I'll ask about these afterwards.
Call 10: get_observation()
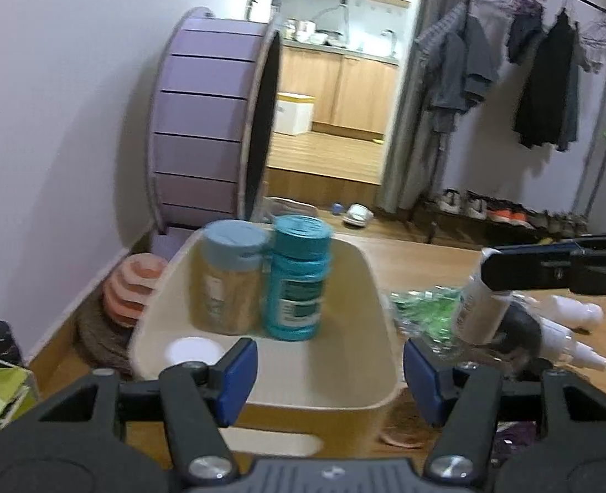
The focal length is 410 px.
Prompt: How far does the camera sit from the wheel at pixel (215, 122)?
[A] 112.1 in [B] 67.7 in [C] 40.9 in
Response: C

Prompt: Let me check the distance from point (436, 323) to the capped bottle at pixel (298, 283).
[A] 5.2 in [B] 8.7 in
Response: A

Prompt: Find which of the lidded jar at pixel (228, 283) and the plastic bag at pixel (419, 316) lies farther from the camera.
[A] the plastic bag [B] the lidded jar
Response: A

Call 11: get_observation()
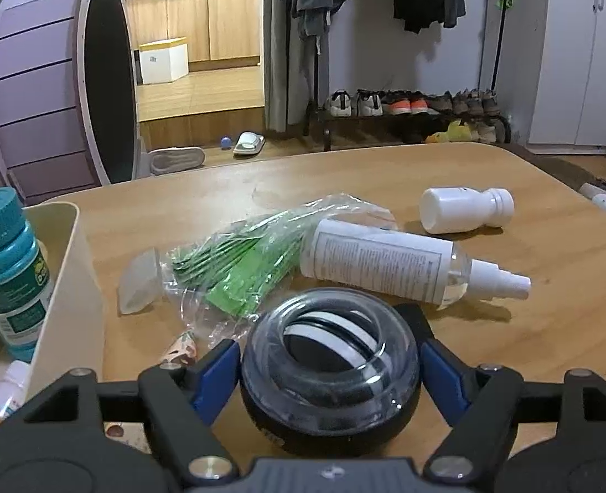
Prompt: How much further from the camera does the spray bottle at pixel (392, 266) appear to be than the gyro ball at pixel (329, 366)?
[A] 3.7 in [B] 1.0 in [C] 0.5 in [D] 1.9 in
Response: A

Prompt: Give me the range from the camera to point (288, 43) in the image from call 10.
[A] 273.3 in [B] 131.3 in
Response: B

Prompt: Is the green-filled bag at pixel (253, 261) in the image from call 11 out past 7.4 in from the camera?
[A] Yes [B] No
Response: A

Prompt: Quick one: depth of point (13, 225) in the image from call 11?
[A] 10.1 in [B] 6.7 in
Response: B

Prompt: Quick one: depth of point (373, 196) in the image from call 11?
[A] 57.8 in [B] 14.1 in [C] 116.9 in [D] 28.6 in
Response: B

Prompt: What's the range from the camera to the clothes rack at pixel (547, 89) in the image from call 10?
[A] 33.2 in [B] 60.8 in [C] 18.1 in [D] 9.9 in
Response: B

